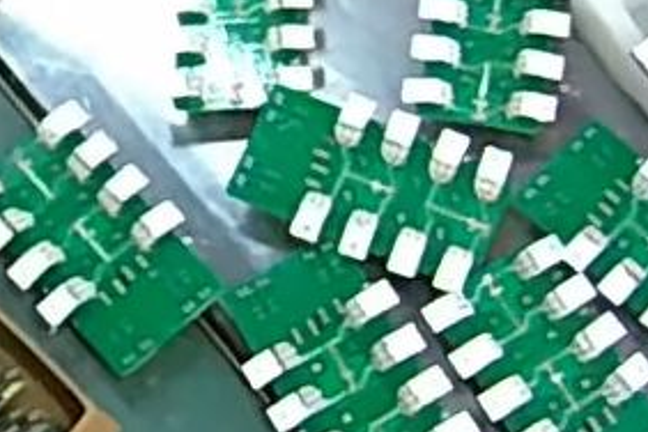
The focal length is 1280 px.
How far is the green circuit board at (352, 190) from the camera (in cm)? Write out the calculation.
Endpoints: (246, 141), (499, 228)
Real size ≈ 16.1 cm
Size in the image = √((499 − 246)² + (228 − 141)²) = 268 px
Distance from the camera = focal length × real size ÷ size in the image = 1280 × 16.1 ÷ 268 = 76.9 cm
